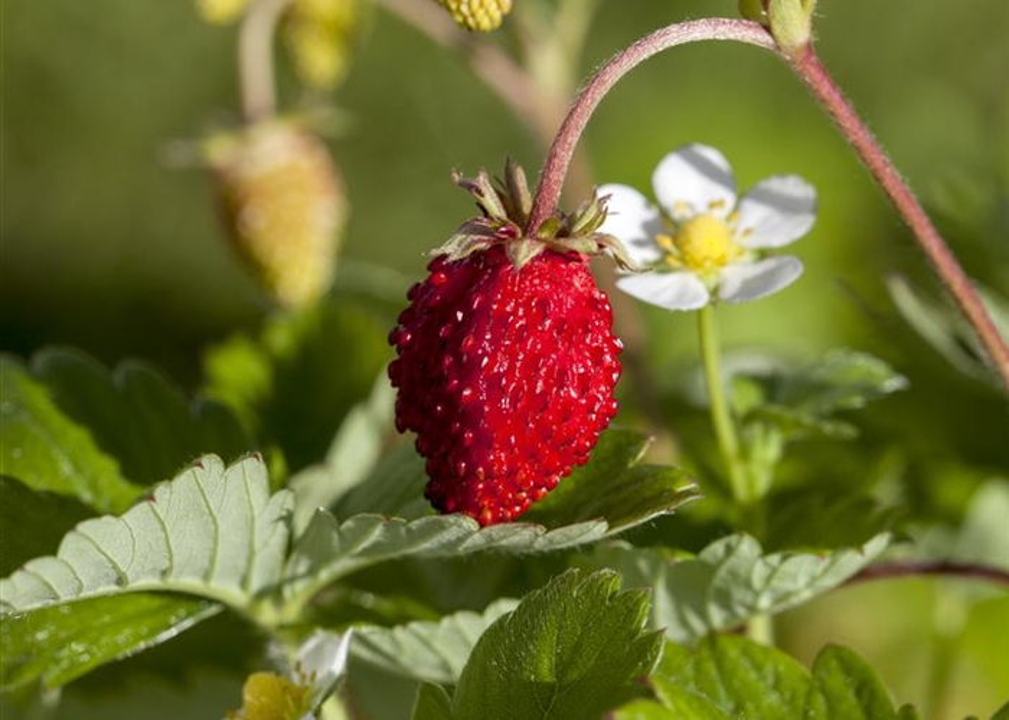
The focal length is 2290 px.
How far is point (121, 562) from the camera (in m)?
0.131
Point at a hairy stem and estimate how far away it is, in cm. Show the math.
Location: (610, 79)
Edge pixels: (526, 229), (728, 19)
Span in pixels = sqrt((728 - 526)**2 + (229 - 19)**2) = 291 px
Real span ~ 1.7 cm
Depth = focal length * real span / span in pixels = 2290 * 1.7 / 291 = 13.4 cm
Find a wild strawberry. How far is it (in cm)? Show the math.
Location: (508, 354)
Edge pixels: (482, 522), (519, 170)
Span in pixels = sqrt((519 - 482)**2 + (522 - 170)**2) = 354 px
Real span ~ 2.2 cm
Depth = focal length * real span / span in pixels = 2290 * 2.2 / 354 = 14.2 cm
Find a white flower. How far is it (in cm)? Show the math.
Location: (707, 231)
Edge pixels: (600, 231), (810, 225)
Span in pixels = sqrt((810 - 600)**2 + (231 - 225)**2) = 210 px
Real span ~ 1.5 cm
Depth = focal length * real span / span in pixels = 2290 * 1.5 / 210 = 16.4 cm
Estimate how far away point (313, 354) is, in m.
0.196
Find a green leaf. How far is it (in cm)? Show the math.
Location: (464, 534)
Edge pixels: (291, 555), (692, 483)
Span in pixels = sqrt((692 - 291)**2 + (555 - 483)**2) = 407 px
Real span ~ 2.4 cm
Depth = focal length * real span / span in pixels = 2290 * 2.4 / 407 = 13.5 cm
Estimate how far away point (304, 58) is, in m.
0.216
